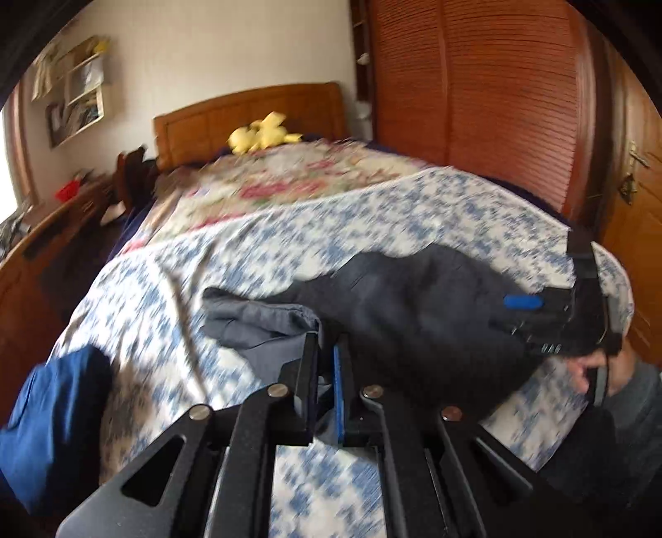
How far is point (329, 189) from me, looking through this camera?
Answer:
89.8 cm
I'd like the distance from the camera to point (188, 255).
Answer:
60.8 cm
distance from camera to point (284, 411)?
Answer:
7.1 cm
Now find how far point (178, 122) is from point (146, 294).
Answer:
156.9 cm
Tell me how far into the scene point (284, 85) sits, measured from the camera.
Answer:
149.7 cm
Distance, point (284, 85) to point (188, 255)?
Answer:
162.8 cm
